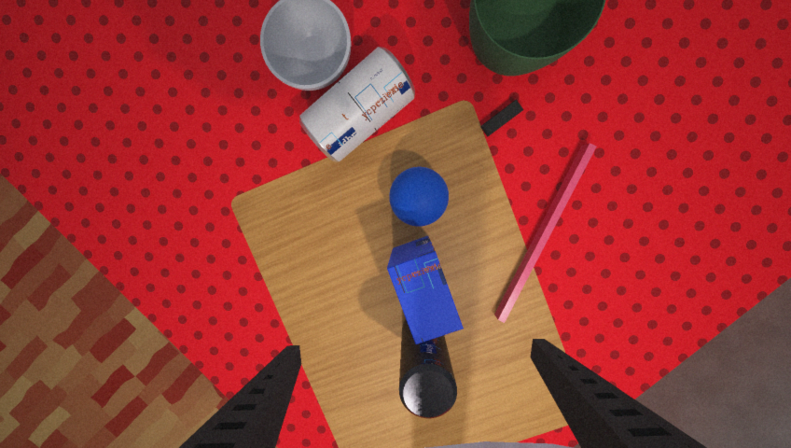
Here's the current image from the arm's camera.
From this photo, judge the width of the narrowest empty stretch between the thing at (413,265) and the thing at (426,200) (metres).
0.017

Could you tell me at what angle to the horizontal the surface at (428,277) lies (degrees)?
0

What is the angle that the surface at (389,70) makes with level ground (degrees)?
5

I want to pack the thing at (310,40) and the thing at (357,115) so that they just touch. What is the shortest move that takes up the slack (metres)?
0.006

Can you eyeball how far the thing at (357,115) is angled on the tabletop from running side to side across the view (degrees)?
39

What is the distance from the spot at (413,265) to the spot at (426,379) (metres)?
0.101

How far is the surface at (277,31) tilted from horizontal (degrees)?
65

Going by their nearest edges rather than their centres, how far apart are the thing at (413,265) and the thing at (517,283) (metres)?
0.066

